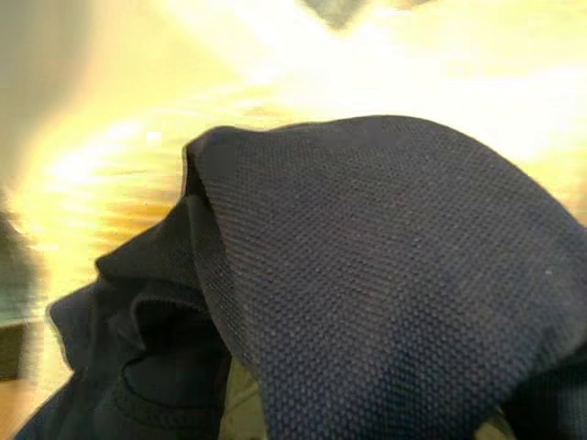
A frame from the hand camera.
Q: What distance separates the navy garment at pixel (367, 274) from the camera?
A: Somewhere near 56 mm.
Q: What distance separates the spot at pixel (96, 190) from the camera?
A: Somewhere near 156 mm.
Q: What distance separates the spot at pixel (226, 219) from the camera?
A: Somewhere near 60 mm.
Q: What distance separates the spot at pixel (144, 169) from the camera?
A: Somewhere near 155 mm.
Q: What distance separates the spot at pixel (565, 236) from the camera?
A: Somewhere near 61 mm.
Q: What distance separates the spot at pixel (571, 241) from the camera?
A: Somewhere near 61 mm.
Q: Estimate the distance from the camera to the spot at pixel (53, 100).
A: The camera is 137 mm from the spot at pixel (53, 100).
